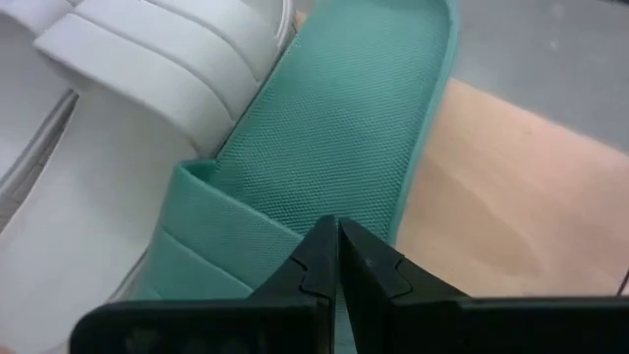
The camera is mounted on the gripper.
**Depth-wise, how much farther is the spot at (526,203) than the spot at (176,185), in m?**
0.02 metres

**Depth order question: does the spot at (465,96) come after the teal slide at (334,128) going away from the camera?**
Yes

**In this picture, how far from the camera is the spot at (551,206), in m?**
0.15 metres

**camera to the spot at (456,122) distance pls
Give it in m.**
0.17 metres

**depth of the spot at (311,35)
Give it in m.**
0.17 metres

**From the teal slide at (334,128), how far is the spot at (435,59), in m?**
0.06 metres

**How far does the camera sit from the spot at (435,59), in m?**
0.15 metres

